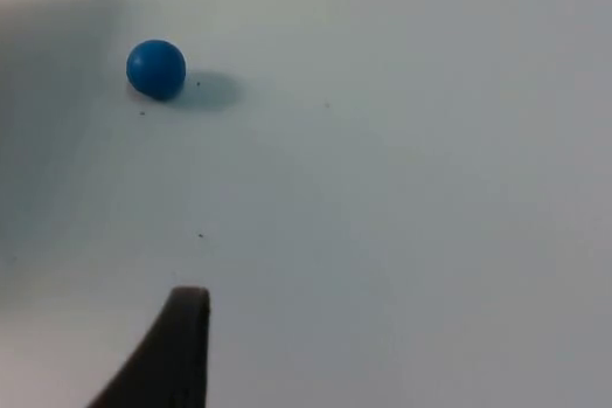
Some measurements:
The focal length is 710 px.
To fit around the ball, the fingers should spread 43 mm.
